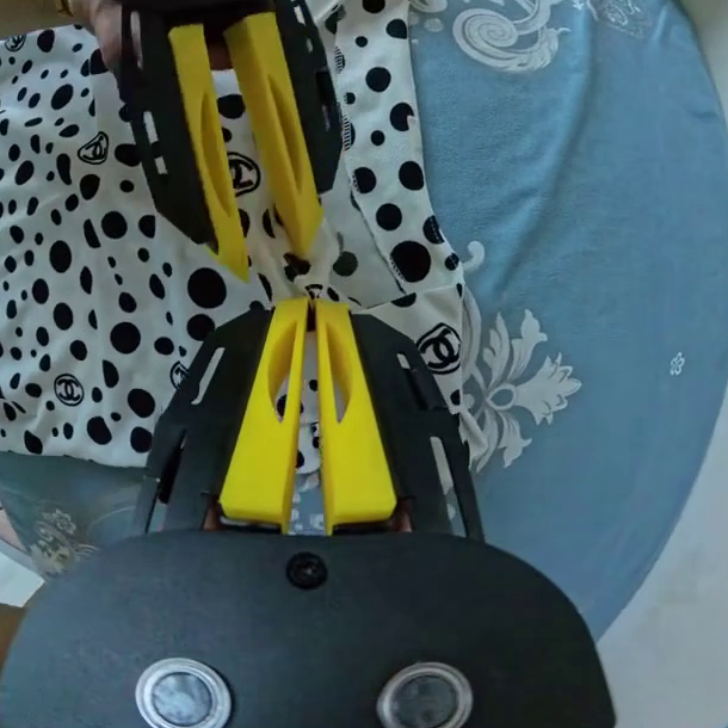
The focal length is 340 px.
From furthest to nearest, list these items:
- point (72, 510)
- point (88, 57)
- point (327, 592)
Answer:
point (72, 510) > point (88, 57) > point (327, 592)

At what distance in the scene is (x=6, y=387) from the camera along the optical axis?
20.6 centimetres

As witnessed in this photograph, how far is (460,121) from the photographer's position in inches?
7.38

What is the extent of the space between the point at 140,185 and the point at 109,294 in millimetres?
89

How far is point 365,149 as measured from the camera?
0.620 feet

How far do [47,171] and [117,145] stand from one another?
0.09m

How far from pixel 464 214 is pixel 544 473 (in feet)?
0.73

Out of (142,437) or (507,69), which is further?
(142,437)

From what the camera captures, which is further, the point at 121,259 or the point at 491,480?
the point at 491,480

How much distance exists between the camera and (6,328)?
0.657 feet

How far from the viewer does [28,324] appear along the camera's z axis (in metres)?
0.20

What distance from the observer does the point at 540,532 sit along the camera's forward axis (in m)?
0.29

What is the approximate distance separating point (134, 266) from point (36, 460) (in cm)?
26.5

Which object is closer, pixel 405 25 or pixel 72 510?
pixel 405 25

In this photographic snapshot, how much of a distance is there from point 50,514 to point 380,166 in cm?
50.4

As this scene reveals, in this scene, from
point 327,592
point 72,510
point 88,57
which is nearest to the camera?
point 327,592

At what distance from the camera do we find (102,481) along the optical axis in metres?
0.26

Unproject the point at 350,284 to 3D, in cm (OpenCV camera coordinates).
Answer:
(-0.8, -5.1, 21.4)

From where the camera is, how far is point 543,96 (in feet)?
0.60

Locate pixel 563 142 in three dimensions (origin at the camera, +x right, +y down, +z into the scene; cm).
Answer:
(15.6, -15.2, 19.2)

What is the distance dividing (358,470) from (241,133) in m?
0.21

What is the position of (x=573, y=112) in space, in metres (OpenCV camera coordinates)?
(0.171, -0.178, 0.185)

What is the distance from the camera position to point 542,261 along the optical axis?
0.22 m
